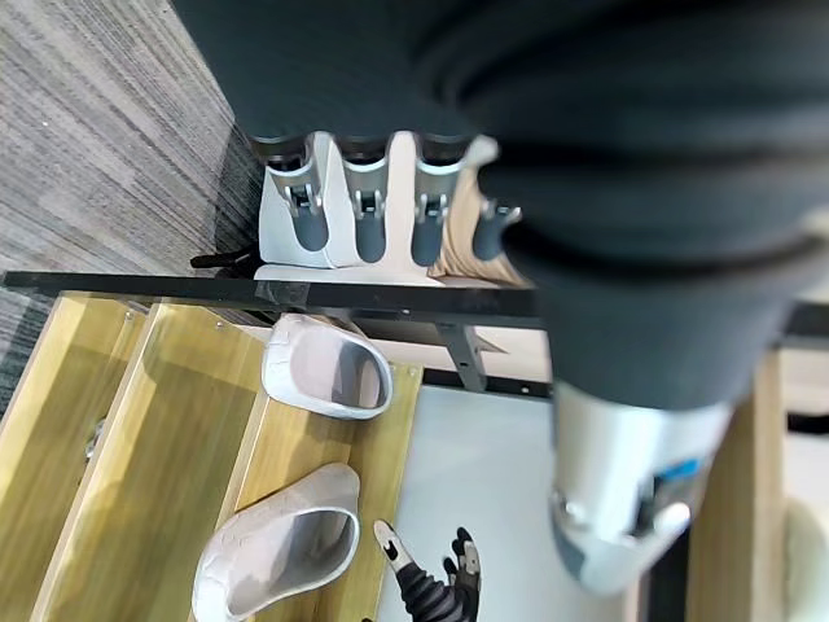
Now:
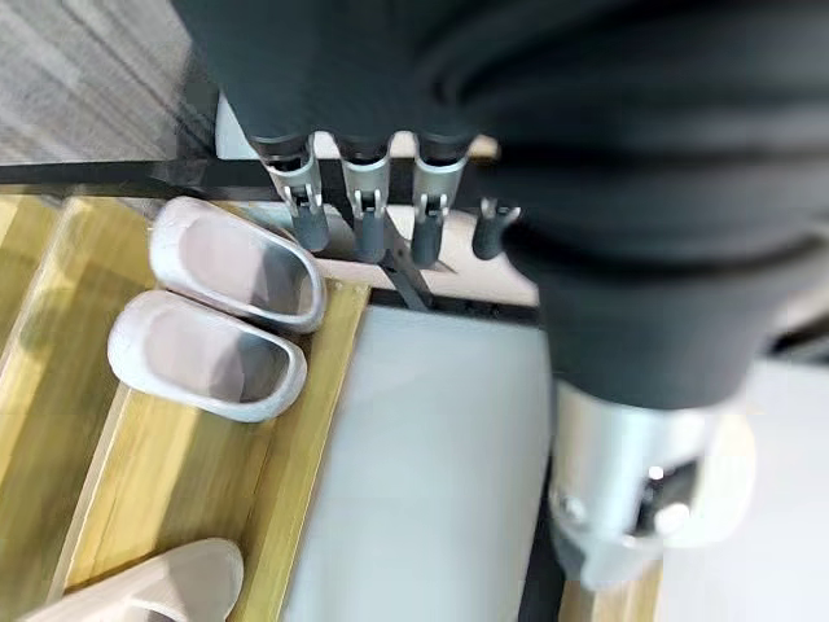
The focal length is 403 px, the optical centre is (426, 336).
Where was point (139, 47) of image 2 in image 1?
[186, 146]
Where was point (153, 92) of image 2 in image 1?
[196, 185]
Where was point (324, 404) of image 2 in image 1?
[386, 486]
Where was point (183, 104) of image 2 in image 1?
[220, 193]
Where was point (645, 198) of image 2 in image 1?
on the gripper
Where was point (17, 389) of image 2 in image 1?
[102, 495]
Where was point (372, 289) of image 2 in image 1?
[427, 369]
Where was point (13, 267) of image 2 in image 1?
[79, 365]
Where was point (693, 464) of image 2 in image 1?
on the gripper
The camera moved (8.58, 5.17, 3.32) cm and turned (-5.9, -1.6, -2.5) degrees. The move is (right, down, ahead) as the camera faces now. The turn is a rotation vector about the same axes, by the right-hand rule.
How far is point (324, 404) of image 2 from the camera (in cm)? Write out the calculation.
Match in image 1: (386, 486)
Lens distortion: small
Without the rotation = (386, 486) rotated by (5.9, 1.6, 2.5) degrees = (393, 438)
Disparity in x = 393 − 324 = 69 px
Pixels from centre = 393 − 426 = -33 px
Depth = (focal length × move right − pixels from centre × move ahead) ÷ disparity = (403 × 8.58 − (-33) × 3.32) ÷ 69 = (3457.74 − (-109.56)) ÷ 69 = 3567.3 ÷ 69 = 51.7 cm
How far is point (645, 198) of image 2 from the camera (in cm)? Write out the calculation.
Match in image 1: it moves with the camera, so can't triangulate
Depth ≈ 4.6 cm
